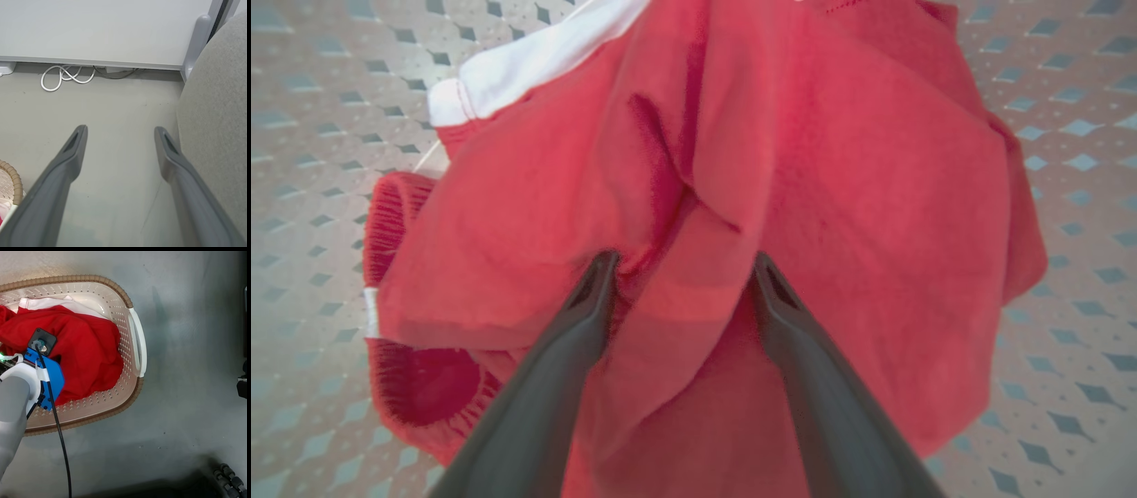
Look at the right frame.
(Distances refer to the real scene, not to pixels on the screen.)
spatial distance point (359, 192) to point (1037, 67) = 26.0 centimetres
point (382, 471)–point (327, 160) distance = 11.6 centimetres
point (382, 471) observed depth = 11.4 centimetres
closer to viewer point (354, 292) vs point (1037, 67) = Point (1037, 67)
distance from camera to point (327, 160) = 12.0 centimetres
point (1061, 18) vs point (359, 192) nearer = Point (1061, 18)
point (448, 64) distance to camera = 12.8 centimetres
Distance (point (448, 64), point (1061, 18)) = 21.0 centimetres
